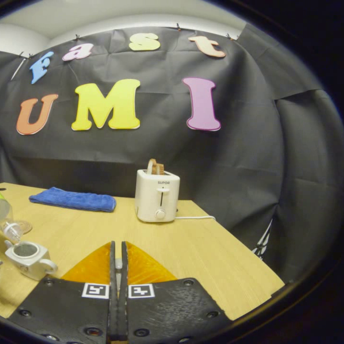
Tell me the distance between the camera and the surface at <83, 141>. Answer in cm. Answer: ~61.7 centimetres
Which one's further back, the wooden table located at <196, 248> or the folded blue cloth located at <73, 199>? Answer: the folded blue cloth
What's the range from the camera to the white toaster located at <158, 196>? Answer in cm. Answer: ~44.2 centimetres
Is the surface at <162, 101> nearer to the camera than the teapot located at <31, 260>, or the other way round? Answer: the teapot located at <31, 260>
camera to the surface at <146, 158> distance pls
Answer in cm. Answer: ~65.3 centimetres
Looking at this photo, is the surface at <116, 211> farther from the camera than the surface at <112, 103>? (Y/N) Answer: N
